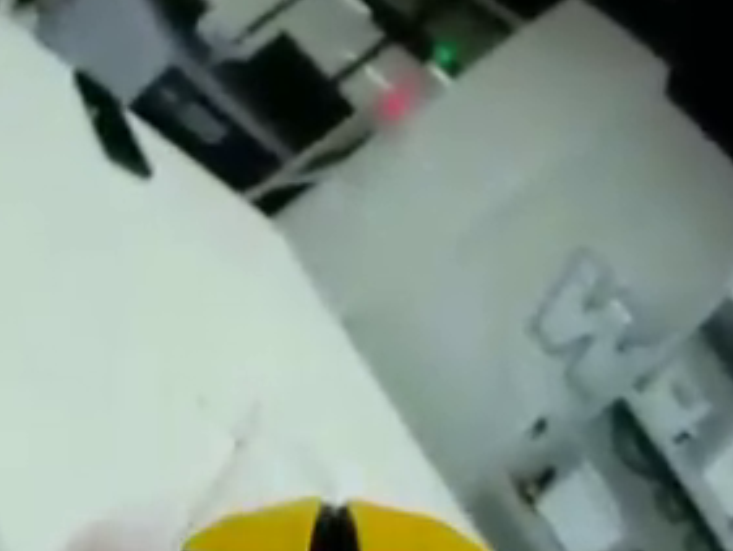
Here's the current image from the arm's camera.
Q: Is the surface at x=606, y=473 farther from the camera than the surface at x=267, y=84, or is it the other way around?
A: surface at x=267, y=84
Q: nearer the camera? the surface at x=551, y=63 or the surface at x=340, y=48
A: surface at x=551, y=63
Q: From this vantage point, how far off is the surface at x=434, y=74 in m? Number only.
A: 3.56
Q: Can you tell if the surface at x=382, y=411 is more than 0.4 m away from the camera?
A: yes
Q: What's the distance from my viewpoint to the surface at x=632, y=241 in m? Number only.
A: 2.51
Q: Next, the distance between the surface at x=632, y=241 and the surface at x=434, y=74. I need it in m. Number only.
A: 1.80
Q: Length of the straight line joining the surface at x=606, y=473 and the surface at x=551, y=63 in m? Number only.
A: 2.07
